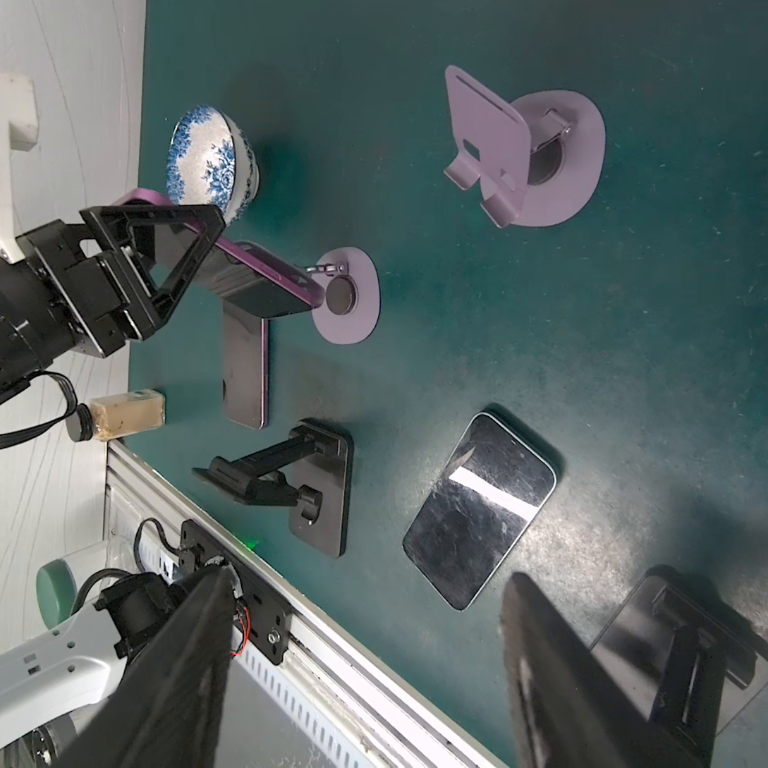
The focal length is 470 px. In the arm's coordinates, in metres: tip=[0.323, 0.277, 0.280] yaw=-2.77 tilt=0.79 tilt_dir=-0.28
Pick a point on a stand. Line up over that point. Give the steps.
Stand: at (350, 299)
Going straight down, the gripper lands at: (624, 413)
Gap right in the picture ≈ -0.219 m
Gap up in the picture ≈ 0.072 m
Picture right, in the arm's axes = (cos(yaw), sin(yaw)) = (cos(-2.77), sin(-2.77)) = (-0.932, -0.363)
Picture up, in the arm's axes = (-sin(yaw), cos(yaw)) = (0.363, -0.932)
Move = gap right * picture right + gap up * picture up = -0.219 * (-0.932, -0.363) + 0.072 * (0.363, -0.932) = (0.230, 0.012) m
Goal = tip + move = (0.323, 0.277) + (0.230, 0.012) = (0.553, 0.289) m
Length of the move = sqrt(0.230^2 + 0.012^2) = 0.230 m
Already lined up (within 0.02 m)? 0.230 >= 0.02, so no
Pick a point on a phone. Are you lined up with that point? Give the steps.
Phone: at (251, 278)
Going straight down, the gripper lands at: (624, 413)
Gap right in the picture ≈ -0.207 m
Gap up in the picture ≈ 0.081 m
Picture right, in the arm's axes = (cos(yaw), sin(yaw)) = (cos(-2.77), sin(-2.77)) = (-0.932, -0.363)
Picture up, in the arm's axes = (-sin(yaw), cos(yaw)) = (0.363, -0.932)
Move = gap right * picture right + gap up * picture up = -0.207 * (-0.932, -0.363) + 0.081 * (0.363, -0.932) = (0.222, 0.000) m
Goal = tip + move = (0.323, 0.277) + (0.222, 0.000) = (0.545, 0.277) m
Length of the move = sqrt(0.222^2 + 0.000^2) = 0.222 m
Lined up (within 0.02 m)? 0.222 >= 0.02, so no
